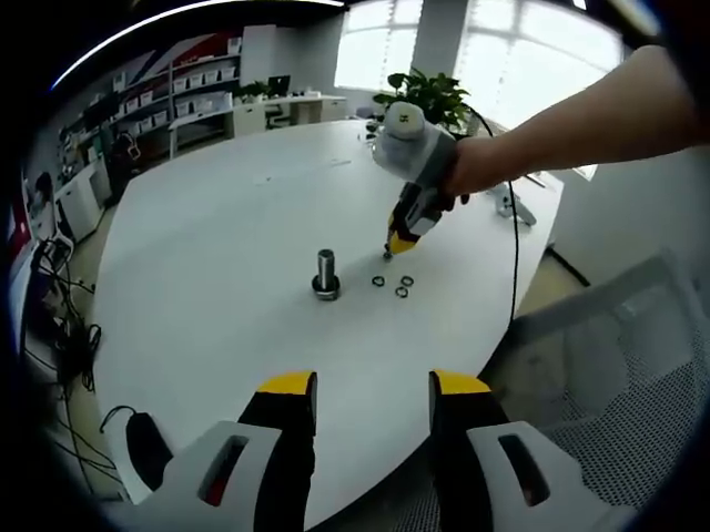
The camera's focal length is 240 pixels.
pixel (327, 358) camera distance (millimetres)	242
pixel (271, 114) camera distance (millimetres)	3328
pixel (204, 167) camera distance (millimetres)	572
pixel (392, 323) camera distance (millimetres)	286
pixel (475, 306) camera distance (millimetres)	320
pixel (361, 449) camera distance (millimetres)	177
